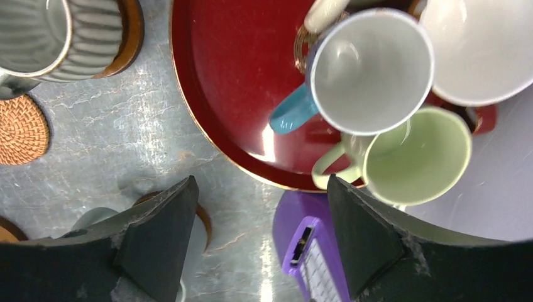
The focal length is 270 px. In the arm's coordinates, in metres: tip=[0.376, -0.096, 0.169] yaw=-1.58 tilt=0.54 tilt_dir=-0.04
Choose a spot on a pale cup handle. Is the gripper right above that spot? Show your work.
Pale cup handle: at (350, 173)
Where the gripper would land: (261, 118)
Error right in the picture ≈ 0.076 m
Error up in the picture ≈ -0.030 m
Picture right, in the arm's axes = (cos(yaw), sin(yaw)) = (cos(-1.58), sin(-1.58)) = (-0.009, -1.000)
Picture up, in the arm's axes = (-sin(yaw), cos(yaw)) = (1.000, -0.009)
Move = error right × picture right + error up × picture up = 0.076 × (-0.009, -1.000) + (-0.030) × (1.000, -0.009) = (-0.031, -0.076) m
Target = tip + move = (0.376, -0.096) + (-0.031, -0.076) = (0.345, -0.172) m
Distance to move = √((-0.031)² + (-0.076)²) = 0.082 m
Lined up (within 0.02 m)? 0.082 ≥ 0.02, so no
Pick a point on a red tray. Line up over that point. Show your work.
Red tray: at (232, 36)
Where the gripper would land: (261, 118)
Error right in the picture ≈ -0.028 m
Error up in the picture ≈ 0.083 m
Picture right, in the arm's axes = (cos(yaw), sin(yaw)) = (cos(-1.58), sin(-1.58)) = (-0.009, -1.000)
Picture up, in the arm's axes = (-sin(yaw), cos(yaw)) = (1.000, -0.009)
Move = error right × picture right + error up × picture up = -0.028 × (-0.009, -1.000) + 0.083 × (1.000, -0.009) = (0.083, 0.027) m
Target = tip + move = (0.376, -0.096) + (0.083, 0.027) = (0.459, -0.069) m
Distance to move = √(0.083² + 0.027²) = 0.087 m
Already lined up (within 0.02 m)? 0.087 ≥ 0.02, so no
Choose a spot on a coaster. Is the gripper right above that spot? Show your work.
Coaster: at (24, 132)
Where the gripper would land: (261, 118)
Error right in the picture ≈ -0.262 m
Error up in the picture ≈ -0.012 m
Picture right, in the arm's axes = (cos(yaw), sin(yaw)) = (cos(-1.58), sin(-1.58)) = (-0.009, -1.000)
Picture up, in the arm's axes = (-sin(yaw), cos(yaw)) = (1.000, -0.009)
Move = error right × picture right + error up × picture up = -0.262 × (-0.009, -1.000) + (-0.012) × (1.000, -0.009) = (-0.010, 0.262) m
Target = tip + move = (0.376, -0.096) + (-0.010, 0.262) = (0.366, 0.166) m
Distance to move = √((-0.010)² + 0.262²) = 0.262 m
Lined up (within 0.02 m)? 0.262 ≥ 0.02, so no
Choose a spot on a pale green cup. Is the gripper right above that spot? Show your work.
Pale green cup: at (410, 160)
Where the gripper would land: (261, 118)
Error right in the picture ≈ 0.145 m
Error up in the picture ≈ -0.032 m
Picture right, in the arm's axes = (cos(yaw), sin(yaw)) = (cos(-1.58), sin(-1.58)) = (-0.009, -1.000)
Picture up, in the arm's axes = (-sin(yaw), cos(yaw)) = (1.000, -0.009)
Move = error right × picture right + error up × picture up = 0.145 × (-0.009, -1.000) + (-0.032) × (1.000, -0.009) = (-0.033, -0.145) m
Target = tip + move = (0.376, -0.096) + (-0.033, -0.145) = (0.343, -0.241) m
Distance to move = √((-0.033)² + (-0.145)²) = 0.149 m
Lined up (within 0.02 m)? 0.149 ≥ 0.02, so no
